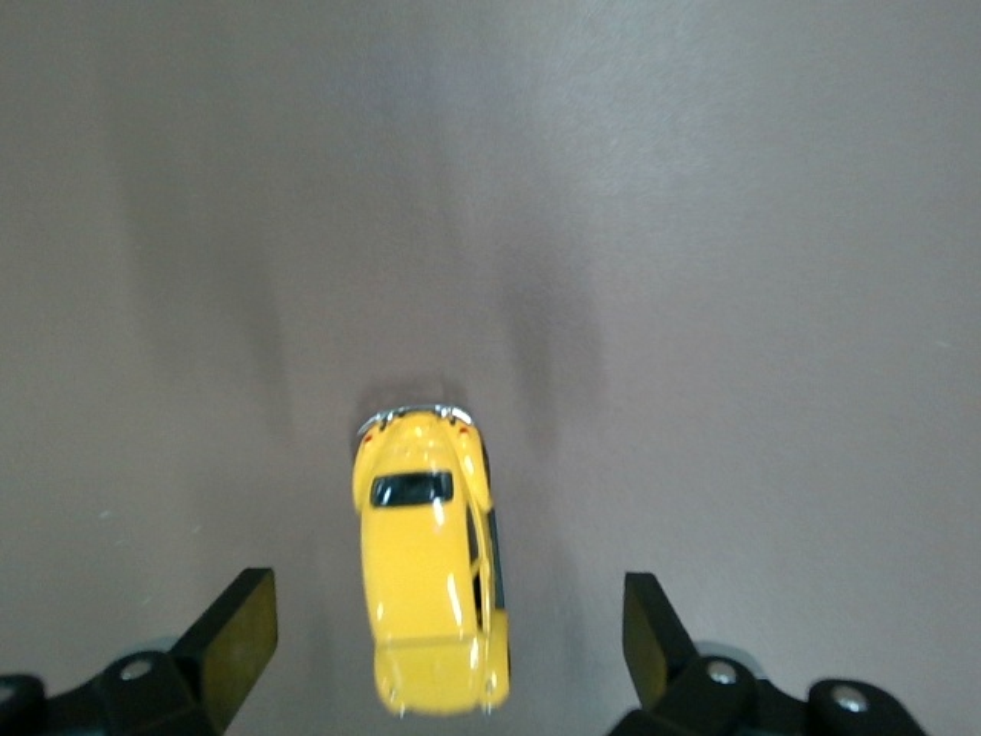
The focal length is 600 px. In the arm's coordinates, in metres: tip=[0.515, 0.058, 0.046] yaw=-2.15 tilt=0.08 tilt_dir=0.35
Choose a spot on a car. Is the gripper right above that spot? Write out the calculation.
Car: pixel (420, 479)
Spot straight below the gripper: (462, 558)
Error right in the picture ≈ -0.012 m
Error up in the picture ≈ 0.024 m
Picture right, in the arm's axes = (cos(yaw), sin(yaw)) = (cos(-2.15), sin(-2.15)) = (-0.547, -0.837)
Picture up, in the arm's axes = (-sin(yaw), cos(yaw)) = (0.837, -0.547)
Move = error right × picture right + error up × picture up = -0.012 × (-0.547, -0.837) + 0.024 × (0.837, -0.547) = (0.027, -0.003) m
New position = tip + move = (0.515, 0.058) + (0.027, -0.003) = (0.542, 0.055) m
Length of the move = √(0.027² + (-0.003)²) = 0.027 m
Lined up (within 0.02 m)? 0.027 ≥ 0.02, so no
